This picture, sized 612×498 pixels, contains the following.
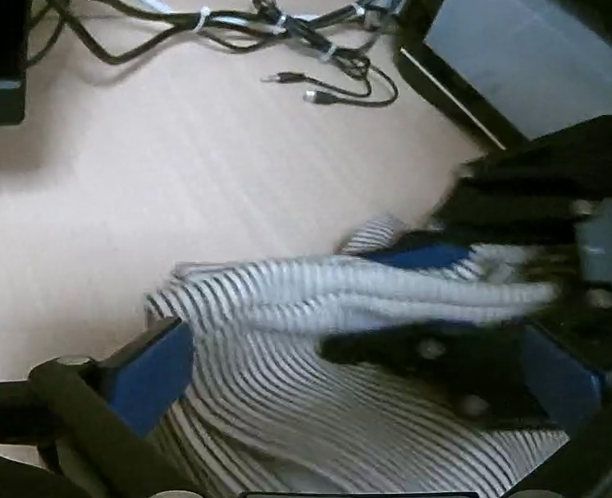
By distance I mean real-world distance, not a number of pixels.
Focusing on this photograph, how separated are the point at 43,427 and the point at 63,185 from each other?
244mm

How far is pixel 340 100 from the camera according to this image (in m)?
0.450

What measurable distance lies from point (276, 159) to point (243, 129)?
0.033 meters

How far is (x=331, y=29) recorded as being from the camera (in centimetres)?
50.3

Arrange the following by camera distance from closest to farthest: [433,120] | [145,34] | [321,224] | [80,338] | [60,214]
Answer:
[80,338] → [60,214] → [321,224] → [145,34] → [433,120]

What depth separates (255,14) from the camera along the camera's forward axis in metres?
0.468

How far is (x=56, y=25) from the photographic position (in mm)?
394

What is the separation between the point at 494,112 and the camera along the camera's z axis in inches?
17.80

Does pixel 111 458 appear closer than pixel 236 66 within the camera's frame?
Yes

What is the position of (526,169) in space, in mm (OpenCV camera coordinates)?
(85, -30, 226)

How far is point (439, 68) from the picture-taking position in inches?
19.18

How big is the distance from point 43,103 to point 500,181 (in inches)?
10.63

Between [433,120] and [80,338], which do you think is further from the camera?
[433,120]

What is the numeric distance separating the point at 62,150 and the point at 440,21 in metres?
0.322

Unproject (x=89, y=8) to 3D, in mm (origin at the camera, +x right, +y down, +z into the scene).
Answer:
(-158, -167, 396)

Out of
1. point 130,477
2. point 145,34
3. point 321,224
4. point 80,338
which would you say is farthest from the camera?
point 145,34

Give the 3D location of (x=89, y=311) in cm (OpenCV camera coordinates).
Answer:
(-9.8, 2.9, 26.4)

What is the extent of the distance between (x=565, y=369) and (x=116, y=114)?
316 mm

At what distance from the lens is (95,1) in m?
0.392

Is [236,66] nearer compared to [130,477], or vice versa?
[130,477]

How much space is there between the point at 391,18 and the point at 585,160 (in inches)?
14.08

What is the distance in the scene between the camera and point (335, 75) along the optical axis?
0.475m

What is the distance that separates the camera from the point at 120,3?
38.9 cm
